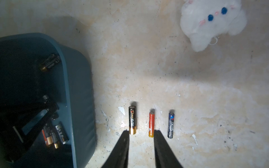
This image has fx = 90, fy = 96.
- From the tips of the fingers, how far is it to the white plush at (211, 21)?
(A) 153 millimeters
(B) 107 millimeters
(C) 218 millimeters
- A
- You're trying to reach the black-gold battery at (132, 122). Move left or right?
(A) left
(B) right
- A
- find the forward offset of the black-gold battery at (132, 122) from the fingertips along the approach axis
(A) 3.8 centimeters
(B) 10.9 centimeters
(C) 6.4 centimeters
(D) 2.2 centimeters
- C
